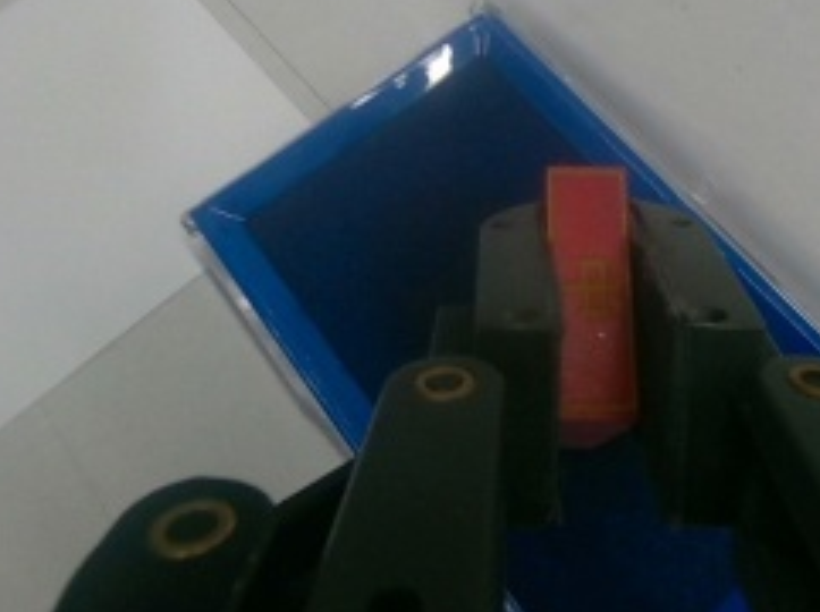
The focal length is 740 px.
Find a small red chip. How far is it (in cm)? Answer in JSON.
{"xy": [586, 205], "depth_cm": 10.2}
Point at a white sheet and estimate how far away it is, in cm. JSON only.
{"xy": [1, 181], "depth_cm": 18.3}
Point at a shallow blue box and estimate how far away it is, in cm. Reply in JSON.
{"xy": [338, 232], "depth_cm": 15.6}
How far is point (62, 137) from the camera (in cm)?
18.7
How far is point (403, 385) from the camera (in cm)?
7.1
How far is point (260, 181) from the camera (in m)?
0.160
